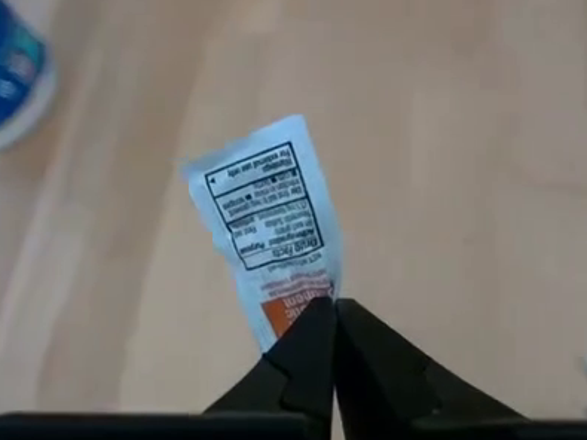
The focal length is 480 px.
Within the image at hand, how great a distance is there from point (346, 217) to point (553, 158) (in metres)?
0.111

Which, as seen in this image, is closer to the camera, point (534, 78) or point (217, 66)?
point (534, 78)

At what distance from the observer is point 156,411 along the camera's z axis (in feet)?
0.806

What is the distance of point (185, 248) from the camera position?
279mm

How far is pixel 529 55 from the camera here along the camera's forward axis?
276 mm

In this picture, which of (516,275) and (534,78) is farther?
(534,78)

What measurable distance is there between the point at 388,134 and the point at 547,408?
160mm

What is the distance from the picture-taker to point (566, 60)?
0.270m

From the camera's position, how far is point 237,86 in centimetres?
31.8

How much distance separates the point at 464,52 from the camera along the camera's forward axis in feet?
0.944

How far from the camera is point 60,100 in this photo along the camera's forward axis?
0.347m

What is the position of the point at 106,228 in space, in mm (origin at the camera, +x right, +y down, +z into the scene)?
(-116, 5, 297)

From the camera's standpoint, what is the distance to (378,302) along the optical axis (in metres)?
0.242

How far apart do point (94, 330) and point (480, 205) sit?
0.733 ft

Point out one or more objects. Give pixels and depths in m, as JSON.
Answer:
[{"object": "packet", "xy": [262, 231], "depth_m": 0.114}]

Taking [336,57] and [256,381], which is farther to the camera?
[336,57]

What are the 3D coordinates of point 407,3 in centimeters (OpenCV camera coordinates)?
(7.2, -13.7, 31.1)

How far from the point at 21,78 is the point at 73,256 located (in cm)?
12.7
